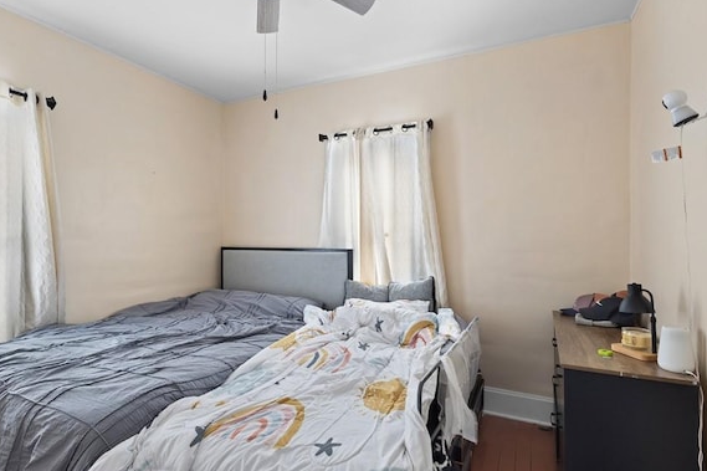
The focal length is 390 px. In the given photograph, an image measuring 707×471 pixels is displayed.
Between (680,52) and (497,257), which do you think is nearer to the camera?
(680,52)

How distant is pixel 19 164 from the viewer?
7.82ft

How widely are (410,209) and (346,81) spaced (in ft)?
4.23

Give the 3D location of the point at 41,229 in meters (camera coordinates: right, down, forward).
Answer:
(-2.03, -0.04, 2.46)

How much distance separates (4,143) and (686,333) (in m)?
3.61

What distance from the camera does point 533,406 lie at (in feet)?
9.08

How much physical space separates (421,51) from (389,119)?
0.56m

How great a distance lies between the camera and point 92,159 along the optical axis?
284 cm

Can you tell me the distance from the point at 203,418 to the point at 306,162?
258 centimetres

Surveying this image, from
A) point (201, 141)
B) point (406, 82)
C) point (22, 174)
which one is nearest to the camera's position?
point (22, 174)

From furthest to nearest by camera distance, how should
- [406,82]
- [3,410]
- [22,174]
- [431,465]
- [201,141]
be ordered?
[201,141], [406,82], [22,174], [3,410], [431,465]

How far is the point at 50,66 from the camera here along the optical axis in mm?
2591

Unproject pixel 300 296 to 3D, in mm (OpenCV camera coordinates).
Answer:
(-472, 535, 3375)

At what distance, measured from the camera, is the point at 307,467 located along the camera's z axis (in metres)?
1.14

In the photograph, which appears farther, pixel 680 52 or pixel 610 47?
pixel 610 47

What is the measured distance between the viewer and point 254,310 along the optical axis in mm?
3168

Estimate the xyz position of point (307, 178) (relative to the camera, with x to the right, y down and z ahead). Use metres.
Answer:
(-0.43, -0.53, 3.57)

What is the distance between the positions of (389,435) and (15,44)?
3146mm

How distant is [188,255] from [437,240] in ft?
7.58

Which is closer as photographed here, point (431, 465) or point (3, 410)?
point (431, 465)

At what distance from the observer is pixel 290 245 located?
12.0ft

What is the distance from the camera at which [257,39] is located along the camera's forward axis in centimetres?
276

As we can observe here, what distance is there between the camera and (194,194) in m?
3.71
